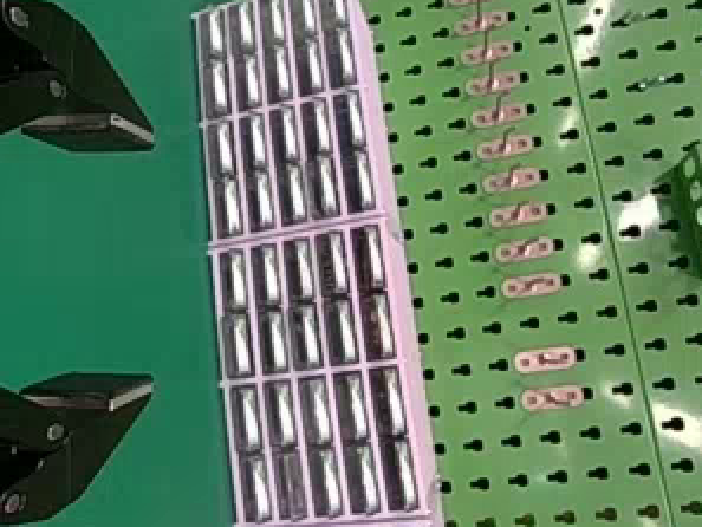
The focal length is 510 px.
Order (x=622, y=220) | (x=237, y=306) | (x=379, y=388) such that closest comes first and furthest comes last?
(x=379, y=388)
(x=237, y=306)
(x=622, y=220)

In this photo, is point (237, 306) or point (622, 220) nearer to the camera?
point (237, 306)

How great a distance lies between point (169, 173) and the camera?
1.921ft

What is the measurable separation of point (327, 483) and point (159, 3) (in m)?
0.60

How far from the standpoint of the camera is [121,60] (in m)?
0.53

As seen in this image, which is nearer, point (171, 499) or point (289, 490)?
point (171, 499)

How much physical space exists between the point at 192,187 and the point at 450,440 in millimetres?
471

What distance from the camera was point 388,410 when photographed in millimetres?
566

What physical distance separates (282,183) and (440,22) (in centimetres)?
37.6

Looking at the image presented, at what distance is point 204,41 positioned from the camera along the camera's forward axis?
2.237 feet

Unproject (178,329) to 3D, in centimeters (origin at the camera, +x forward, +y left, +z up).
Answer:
(55.2, 18.3, -7.1)

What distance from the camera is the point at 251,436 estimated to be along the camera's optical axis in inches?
23.30

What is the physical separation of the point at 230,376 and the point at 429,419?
0.27 m

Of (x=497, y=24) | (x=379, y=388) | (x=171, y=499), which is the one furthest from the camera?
(x=497, y=24)

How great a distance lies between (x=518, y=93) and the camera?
2.384 feet

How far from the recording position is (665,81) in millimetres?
679

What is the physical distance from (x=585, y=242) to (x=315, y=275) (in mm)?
369

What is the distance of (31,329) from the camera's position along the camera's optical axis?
0.37 metres

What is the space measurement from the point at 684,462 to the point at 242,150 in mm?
678

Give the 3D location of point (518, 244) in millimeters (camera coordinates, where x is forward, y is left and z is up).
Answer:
(696, -232, 26)

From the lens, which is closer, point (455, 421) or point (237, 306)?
point (237, 306)

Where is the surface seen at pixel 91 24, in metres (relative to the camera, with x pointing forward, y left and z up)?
(0.491, 0.247, 0.228)

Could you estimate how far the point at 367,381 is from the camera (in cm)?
56.9
